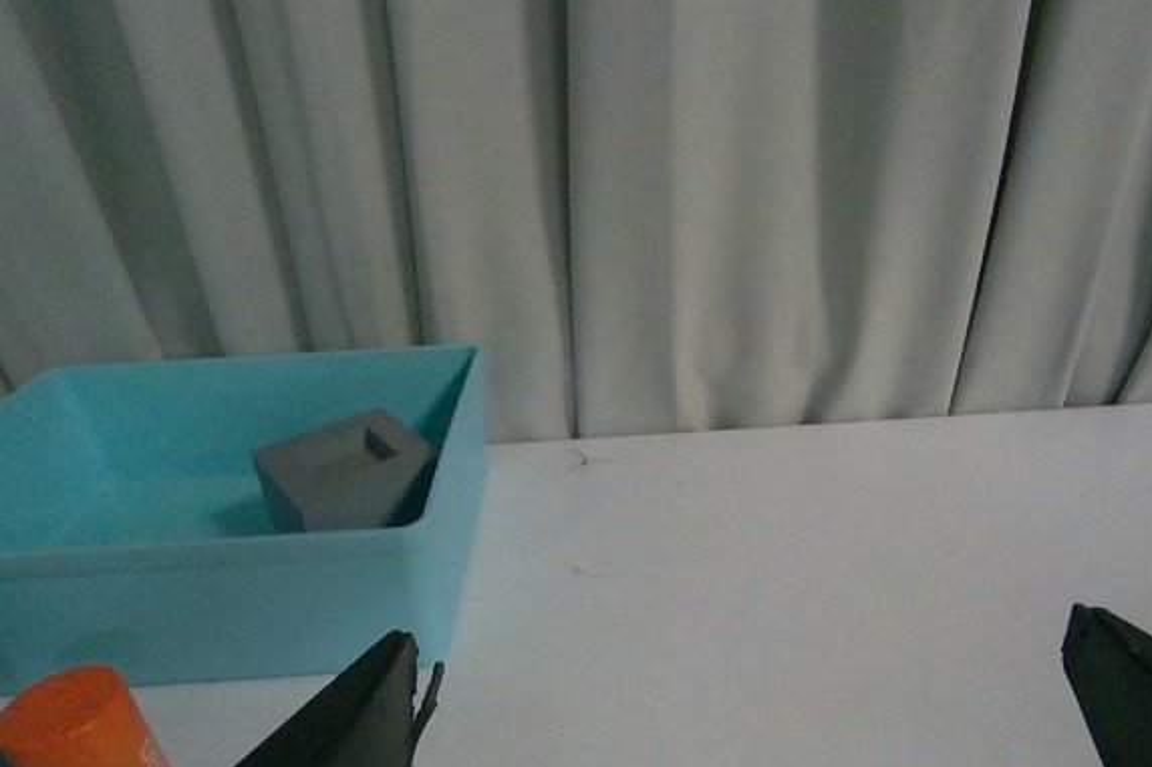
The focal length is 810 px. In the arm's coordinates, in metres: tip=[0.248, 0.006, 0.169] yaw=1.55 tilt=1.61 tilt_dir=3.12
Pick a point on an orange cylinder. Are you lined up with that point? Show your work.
Orange cylinder: pixel (87, 761)
Where the gripper would land if it went straight down: below the image
Gap right in the image ≈ -0.240 m
Gap up in the image ≈ 0.148 m
Image right, in the arm's axes = (cos(yaw), sin(yaw)) = (cos(1.55), sin(1.55)) = (0.021, 1.000)
Image up, in the arm's axes = (-sin(yaw), cos(yaw)) = (-1.000, 0.021)
Move = gap right · image right + gap up · image up = -0.240 · (0.021, 1.000) + 0.148 · (-1.000, 0.021) = (-0.153, -0.237) m
Goal = tip + move = (0.248, 0.006) + (-0.153, -0.237) = (0.095, -0.231) m
Length of the move = √((-0.153)² + (-0.237)²) = 0.282 m
Lined up (within 0.02 m)? 0.282 ≥ 0.02, so no
